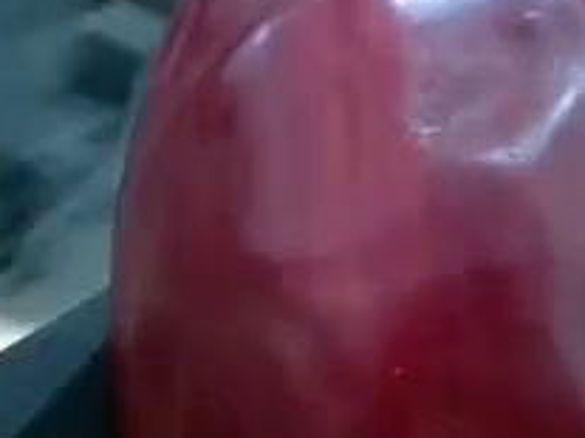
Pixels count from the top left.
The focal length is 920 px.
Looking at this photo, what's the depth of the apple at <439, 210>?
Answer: About 7.0 cm
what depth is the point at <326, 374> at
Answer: About 7.1 cm
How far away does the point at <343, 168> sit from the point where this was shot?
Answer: About 7.1 cm
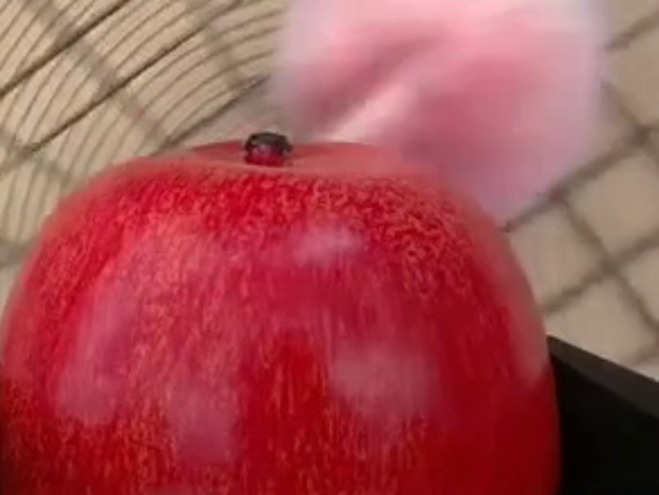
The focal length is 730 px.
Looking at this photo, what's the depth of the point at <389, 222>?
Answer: About 8.3 cm
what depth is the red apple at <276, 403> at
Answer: About 7.3 cm
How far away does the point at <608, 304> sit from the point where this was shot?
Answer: About 22.4 cm
